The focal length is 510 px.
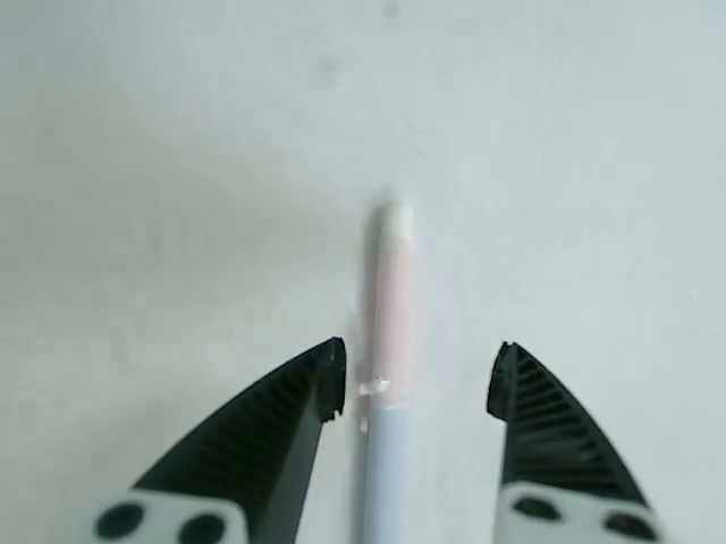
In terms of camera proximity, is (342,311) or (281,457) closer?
(281,457)

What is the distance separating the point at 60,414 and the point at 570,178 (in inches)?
7.83

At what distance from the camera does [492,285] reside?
19.4 cm

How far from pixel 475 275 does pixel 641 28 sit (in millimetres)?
125

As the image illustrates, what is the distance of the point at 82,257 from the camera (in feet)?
0.545

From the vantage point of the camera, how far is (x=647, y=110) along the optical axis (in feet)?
0.686

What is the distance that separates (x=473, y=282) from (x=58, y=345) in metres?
0.143

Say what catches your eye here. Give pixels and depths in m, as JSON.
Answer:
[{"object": "pen", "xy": [390, 283], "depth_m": 0.185}]

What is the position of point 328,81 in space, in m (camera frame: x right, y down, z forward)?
(-0.016, -0.068, 0.183)

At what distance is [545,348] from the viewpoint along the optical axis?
0.200 m

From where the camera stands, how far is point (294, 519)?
9.7cm

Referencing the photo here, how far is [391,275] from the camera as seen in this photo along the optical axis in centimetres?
18.5

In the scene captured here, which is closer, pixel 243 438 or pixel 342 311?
pixel 243 438

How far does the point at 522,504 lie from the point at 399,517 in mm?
123

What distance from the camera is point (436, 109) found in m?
0.190

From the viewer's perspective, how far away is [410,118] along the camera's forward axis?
0.618ft

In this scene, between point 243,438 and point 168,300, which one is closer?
point 243,438

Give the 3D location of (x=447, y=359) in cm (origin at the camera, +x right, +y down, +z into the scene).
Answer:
(2.8, 3.3, 19.1)
